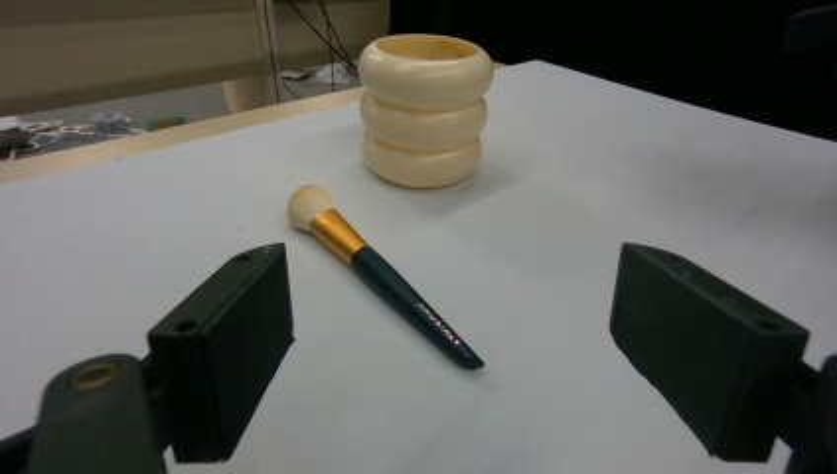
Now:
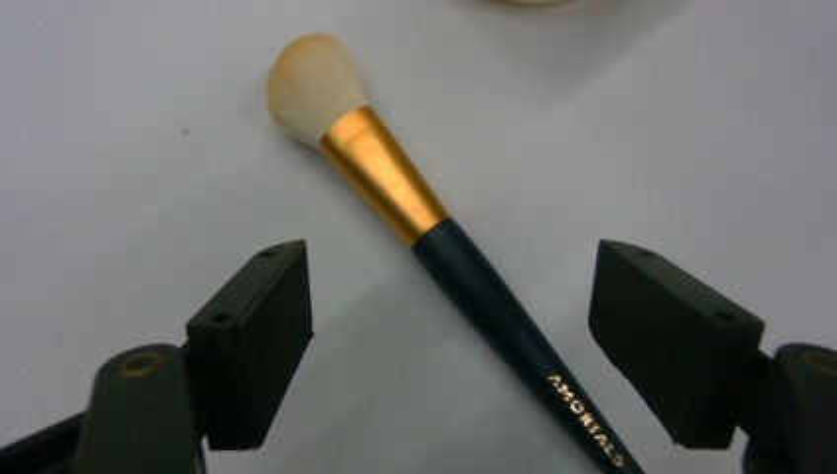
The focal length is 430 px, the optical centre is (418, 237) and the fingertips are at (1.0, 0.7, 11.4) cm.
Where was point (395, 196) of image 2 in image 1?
[343, 239]
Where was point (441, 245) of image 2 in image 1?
[368, 259]
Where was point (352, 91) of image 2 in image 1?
[327, 203]
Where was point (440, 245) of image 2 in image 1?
[368, 259]
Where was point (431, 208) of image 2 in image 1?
[361, 242]
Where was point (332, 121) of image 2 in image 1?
[316, 212]
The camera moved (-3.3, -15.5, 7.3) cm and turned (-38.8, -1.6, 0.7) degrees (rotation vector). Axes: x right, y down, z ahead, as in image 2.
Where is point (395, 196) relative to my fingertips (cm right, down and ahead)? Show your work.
Match in image 1: (343, 239)
Lens distortion: small
Corrected for the turn = (343, 239) rotated by (38.8, 1.6, -0.7) degrees = (335, -103)
Shift in y = -103 - 196 = -299 px
Pixels from centre = -103 - 237 = -340 px
Depth = (focal length * move down - pixels from centre * move ahead) / shift = (430 * (-15.5) - (-340) * 7.3) / (-299) = (-6665 - (-2482)) / (-299) = -4183 / (-299) = 14.0 cm
Right of the camera = (x - centre x) * depth / focal length = (395 - 418) * 14.0 / 430 = -0.7 cm
Down from the camera = (y - centre y) * depth / focal length = (196 - 237) * 14.0 / 430 = -1.3 cm
From the fingertips = (right, down, depth) - fingertips = (-0.7, -1.3, 14.0) - (1.0, 0.7, 11.4) = (-1.7, -2.0, 2.6) cm
Is that point where the fingertips would close? no
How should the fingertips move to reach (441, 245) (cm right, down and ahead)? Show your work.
Match in image 1: (368, 259)
Lens distortion: small
Corrected for the turn = (368, 259) rotated by (38.8, 1.6, -0.7) degrees = (369, -73)
Shift in y = -73 - 245 = -318 px
Pixels from centre = -73 - 237 = -310 px
Depth = (focal length * move down - pixels from centre * move ahead) / shift = (430 * (-15.5) - (-310) * 7.3) / (-318) = (-6665 - (-2263)) / (-318) = -4402 / (-318) = 13.8 cm
Right of the camera = (x - centre x) * depth / focal length = (441 - 418) * 13.8 / 430 = 0.7 cm
Down from the camera = (y - centre y) * depth / focal length = (245 - 237) * 13.8 / 430 = 0.3 cm
From the fingertips = (right, down, depth) - fingertips = (0.7, 0.3, 13.8) - (1.0, 0.7, 11.4) = (-0.3, -0.4, 2.4) cm
Is that point where the fingertips would close? no
